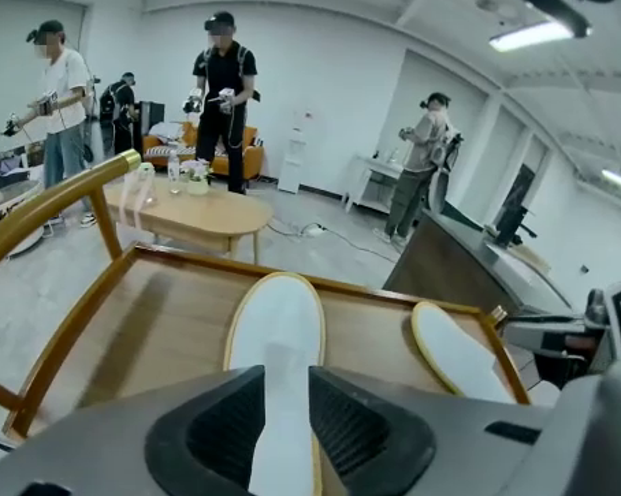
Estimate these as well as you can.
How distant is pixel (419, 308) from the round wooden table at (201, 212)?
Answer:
Around 91.4 cm.
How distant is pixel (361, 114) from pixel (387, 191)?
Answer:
Around 115.8 cm.
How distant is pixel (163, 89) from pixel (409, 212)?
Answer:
Around 394.3 cm.
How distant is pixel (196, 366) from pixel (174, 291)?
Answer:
Around 10.3 cm.
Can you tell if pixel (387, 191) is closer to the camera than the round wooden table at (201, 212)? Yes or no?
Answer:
no
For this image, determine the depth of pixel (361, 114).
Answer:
That's 266.2 cm.
